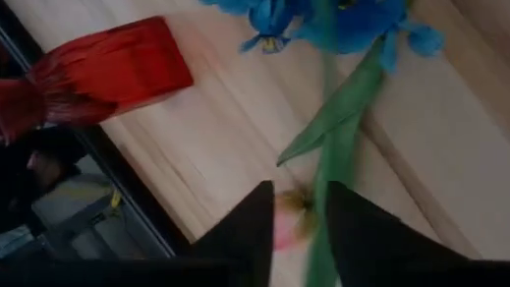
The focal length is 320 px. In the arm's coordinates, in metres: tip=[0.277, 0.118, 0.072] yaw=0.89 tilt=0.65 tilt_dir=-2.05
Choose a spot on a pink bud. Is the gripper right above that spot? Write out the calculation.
Pink bud: pixel (287, 225)
Where the gripper would land: (385, 123)
Gap right in the image ≈ -0.058 m
Gap up in the image ≈ -0.094 m
Image right, in the arm's axes = (cos(yaw), sin(yaw)) = (cos(0.89), sin(0.89)) = (0.629, 0.777)
Image up, in the arm's axes = (-sin(yaw), cos(yaw)) = (-0.777, 0.629)
Move = gap right · image right + gap up · image up = -0.058 · (0.629, 0.777) + (-0.094) · (-0.777, 0.629) = (0.037, -0.104) m
Goal = tip + move = (0.277, 0.118) + (0.037, -0.104) = (0.314, 0.014) m
Length of the move = √(0.037² + (-0.104)²) = 0.110 m
Lined up (within 0.02 m)? 0.110 ≥ 0.02, so no
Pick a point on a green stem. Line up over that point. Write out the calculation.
Green stem: pixel (316, 267)
Where the gripper would land: (385, 123)
Gap right in the image ≈ -0.034 m
Gap up in the image ≈ -0.129 m
Image right, in the arm's axes = (cos(yaw), sin(yaw)) = (cos(0.89), sin(0.89)) = (0.629, 0.777)
Image up, in the arm's axes = (-sin(yaw), cos(yaw)) = (-0.777, 0.629)
Move = gap right · image right + gap up · image up = -0.034 · (0.629, 0.777) + (-0.129) · (-0.777, 0.629) = (0.079, -0.108) m
Goal = tip + move = (0.277, 0.118) + (0.079, -0.108) = (0.356, 0.010) m
Length of the move = √(0.079² + (-0.108)²) = 0.134 m
Lined up already (within 0.02 m)? 0.134 ≥ 0.02, so no
